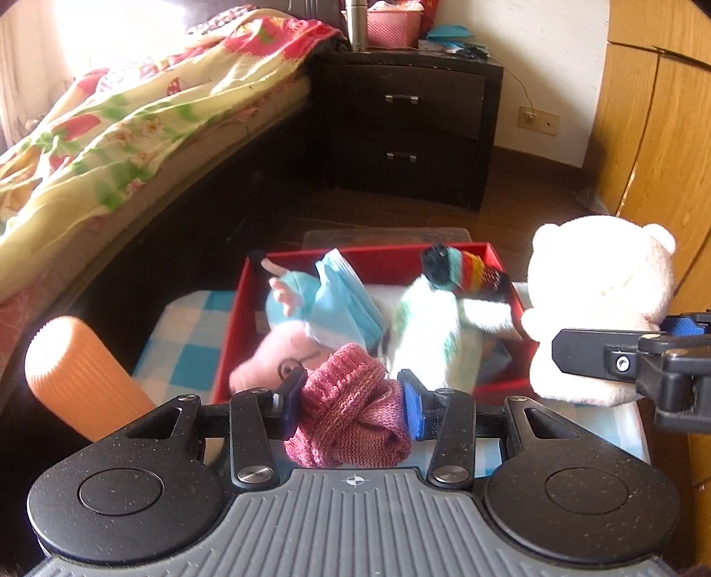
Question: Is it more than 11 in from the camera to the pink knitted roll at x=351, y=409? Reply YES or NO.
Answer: NO

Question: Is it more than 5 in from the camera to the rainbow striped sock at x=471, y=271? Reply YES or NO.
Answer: YES

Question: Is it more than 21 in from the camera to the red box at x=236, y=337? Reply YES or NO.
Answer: NO

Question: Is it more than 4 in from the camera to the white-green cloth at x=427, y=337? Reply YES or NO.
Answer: YES

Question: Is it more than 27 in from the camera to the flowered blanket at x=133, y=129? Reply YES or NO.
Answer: NO

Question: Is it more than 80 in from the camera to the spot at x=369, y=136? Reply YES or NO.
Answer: NO

